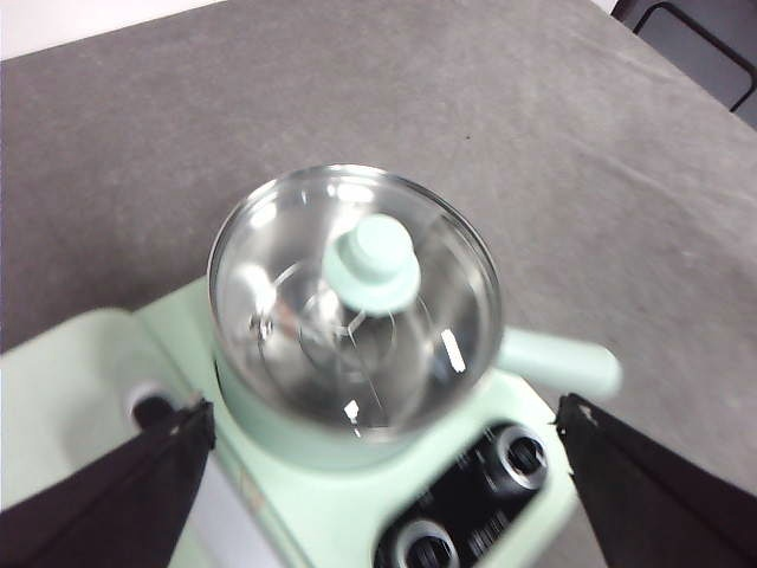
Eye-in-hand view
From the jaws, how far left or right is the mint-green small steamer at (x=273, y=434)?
left 2.3 inches
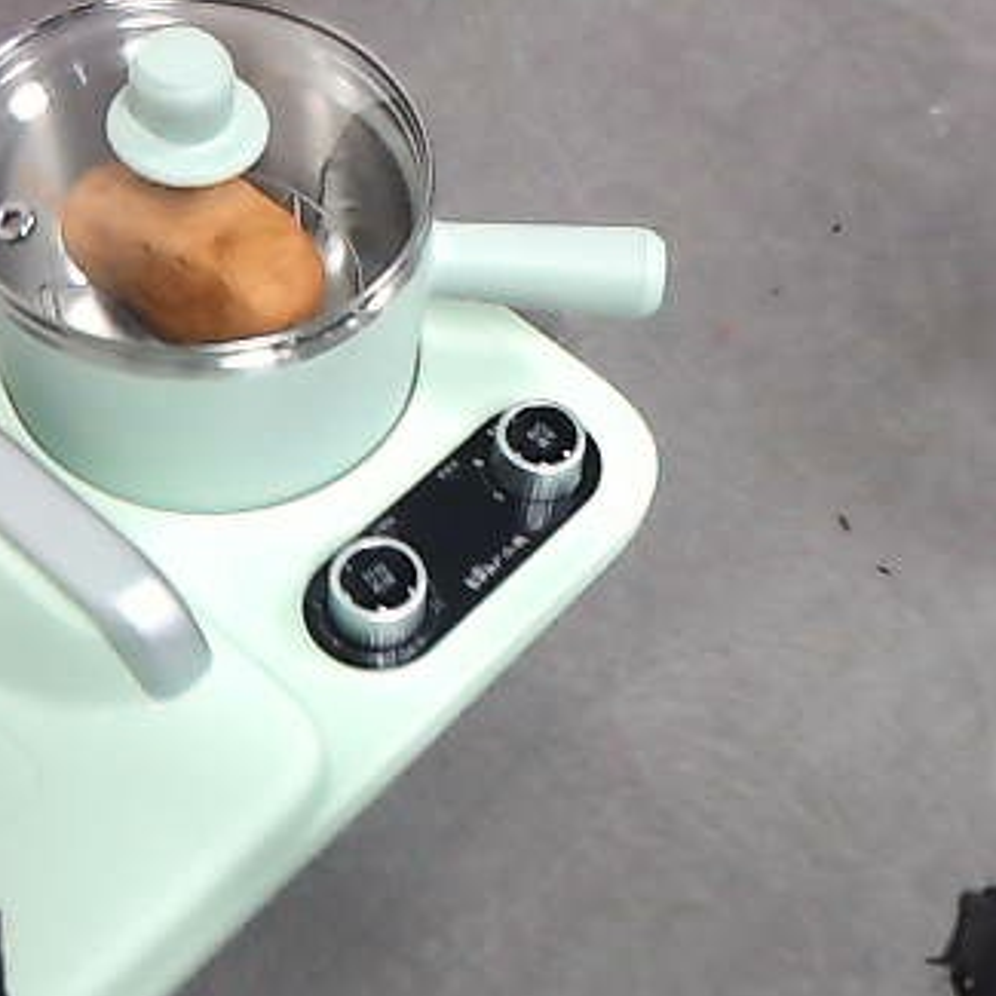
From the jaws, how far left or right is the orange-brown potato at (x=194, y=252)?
left 3.6 inches
